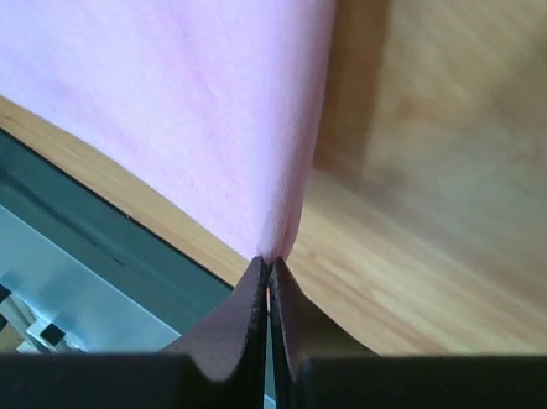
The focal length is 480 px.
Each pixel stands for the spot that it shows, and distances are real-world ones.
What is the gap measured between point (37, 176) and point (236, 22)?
0.764ft

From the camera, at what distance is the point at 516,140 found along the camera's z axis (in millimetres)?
107

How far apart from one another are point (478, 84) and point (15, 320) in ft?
2.84

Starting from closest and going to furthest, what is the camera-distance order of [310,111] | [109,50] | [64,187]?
[310,111] < [109,50] < [64,187]

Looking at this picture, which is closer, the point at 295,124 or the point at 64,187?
the point at 295,124

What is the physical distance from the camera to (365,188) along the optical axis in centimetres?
14.5

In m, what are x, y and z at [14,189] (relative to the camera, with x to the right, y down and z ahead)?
(-0.184, -0.011, 0.338)

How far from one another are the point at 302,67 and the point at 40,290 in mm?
561

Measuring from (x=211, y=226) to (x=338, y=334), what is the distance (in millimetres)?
117

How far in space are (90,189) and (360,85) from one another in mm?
198

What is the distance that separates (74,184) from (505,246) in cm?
23.0

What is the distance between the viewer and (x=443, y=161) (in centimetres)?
12.2

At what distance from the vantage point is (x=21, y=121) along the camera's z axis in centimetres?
25.9

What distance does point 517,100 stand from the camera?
0.328ft

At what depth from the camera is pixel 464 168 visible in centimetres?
12.0

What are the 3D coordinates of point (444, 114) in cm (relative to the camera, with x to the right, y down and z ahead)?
(4.0, -2.1, 11.2)

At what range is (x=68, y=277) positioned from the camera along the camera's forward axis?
434 mm

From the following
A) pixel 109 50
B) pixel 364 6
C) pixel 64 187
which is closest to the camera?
pixel 364 6

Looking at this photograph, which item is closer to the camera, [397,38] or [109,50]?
[397,38]

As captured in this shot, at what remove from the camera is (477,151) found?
0.12 meters

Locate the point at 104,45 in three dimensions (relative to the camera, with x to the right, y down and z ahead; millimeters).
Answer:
(-55, -52, 154)

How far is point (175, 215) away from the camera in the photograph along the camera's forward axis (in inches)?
9.21
